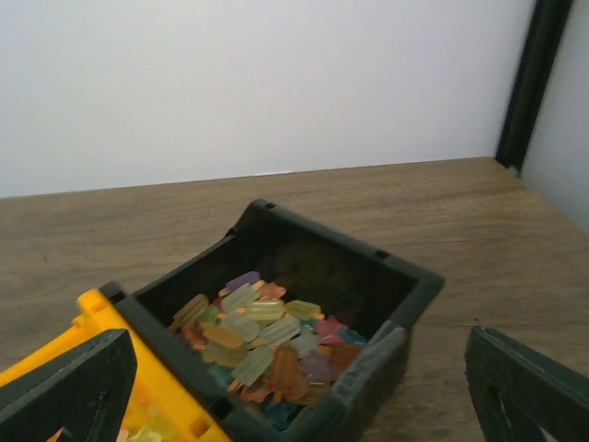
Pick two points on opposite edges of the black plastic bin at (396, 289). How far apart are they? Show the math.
Real span ≈ 16.6 cm
Edge pixels: (159, 279), (397, 383)
Span in the image = sqrt((397 - 159)^2 + (383 - 279)^2) = 260 px
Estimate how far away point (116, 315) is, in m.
0.176
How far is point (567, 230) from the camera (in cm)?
32.5
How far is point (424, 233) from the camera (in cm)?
34.1
